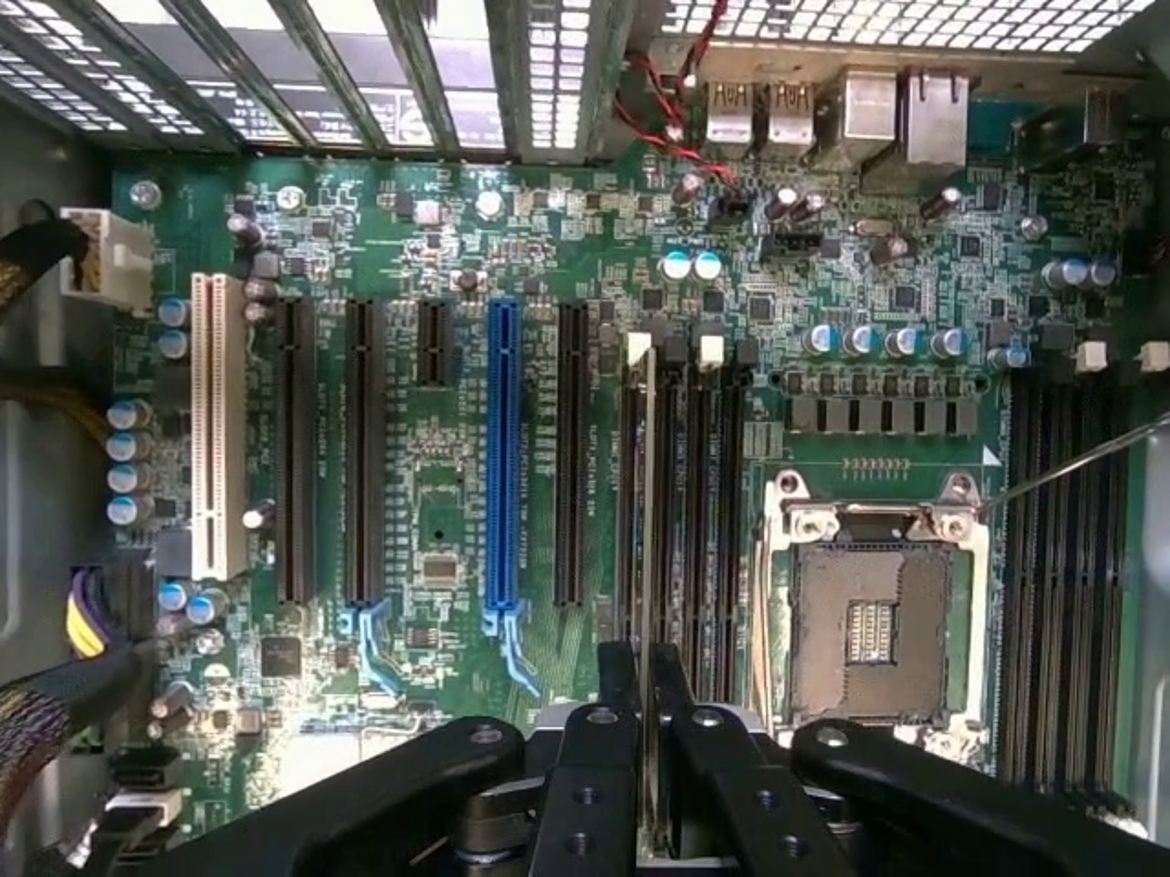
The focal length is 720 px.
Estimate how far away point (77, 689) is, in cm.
15.0
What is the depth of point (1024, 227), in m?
0.224
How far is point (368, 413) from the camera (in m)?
0.208
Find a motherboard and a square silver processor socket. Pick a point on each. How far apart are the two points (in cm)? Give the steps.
Motherboard: pixel (441, 528), depth ≈ 21.8 cm
Square silver processor socket: pixel (880, 620), depth ≈ 22.5 cm
Gap in the image plane ≈ 13.9 cm
Depth gap = 22.5 - 21.8 = 0.7 cm
Straight-line distance = √(gap in the image plane² + depth gap²) = √(13.9² + 0.7²) = 13.9 cm
